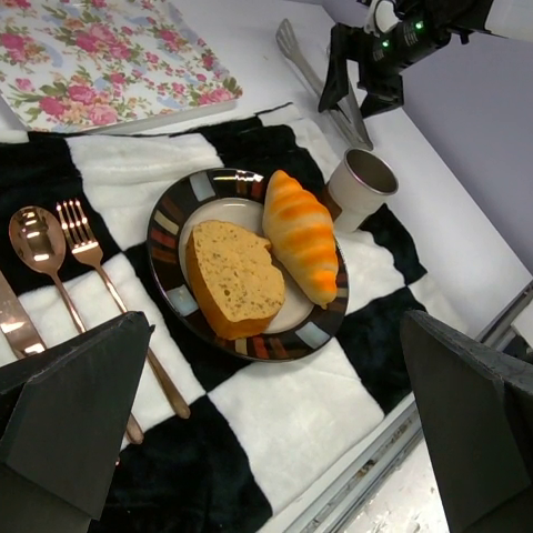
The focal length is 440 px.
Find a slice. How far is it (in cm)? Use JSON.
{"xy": [237, 278], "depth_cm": 40.5}
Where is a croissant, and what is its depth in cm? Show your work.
Pixel: (300, 233)
Opposite edges: (267, 189), (336, 277)
Size in the image = √((336 - 267)² + (277 - 189)²) = 112 px
Physical size ≈ 12.1 cm
Distance = focal length × physical size / size in the image = 440 × 12.1 / 112 = 47.5 cm
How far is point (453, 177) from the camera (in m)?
0.814
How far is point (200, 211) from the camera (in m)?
0.449
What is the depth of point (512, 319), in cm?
67.1
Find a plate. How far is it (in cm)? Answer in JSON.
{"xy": [164, 239], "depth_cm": 40.4}
